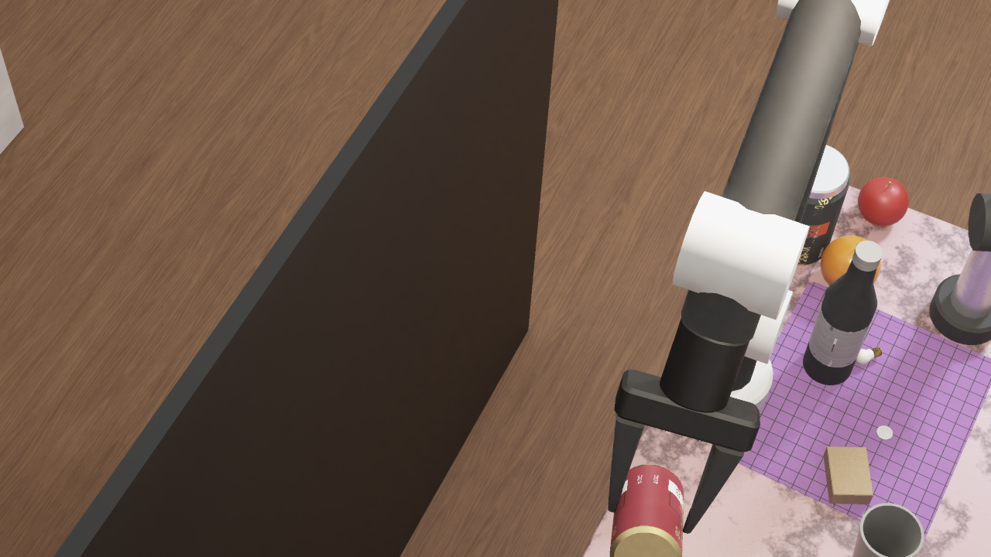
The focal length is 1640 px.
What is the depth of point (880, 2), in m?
1.509
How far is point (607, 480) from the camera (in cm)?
263.3
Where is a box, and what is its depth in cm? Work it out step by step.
Location: (848, 475)
Edges: (844, 447), (851, 503)
Apparent span = √((851 - 844)² + (503 - 447)²) = 56 px
Real span ≈ 6.6 cm
Distance = focal length · real span / apparent span = 1640 · 6.6 / 56 = 193.3 cm
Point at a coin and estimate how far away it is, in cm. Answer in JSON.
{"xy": [884, 432], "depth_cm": 194.1}
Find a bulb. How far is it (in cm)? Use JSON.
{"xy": [868, 355], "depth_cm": 198.5}
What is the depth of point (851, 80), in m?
3.160
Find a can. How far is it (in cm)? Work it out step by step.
Location: (649, 514)
Edges: (616, 510), (683, 510)
Apparent span = 683 - 616 = 67 px
Real span ≈ 6.4 cm
Distance = focal length · real span / apparent span = 1640 · 6.4 / 67 = 156.7 cm
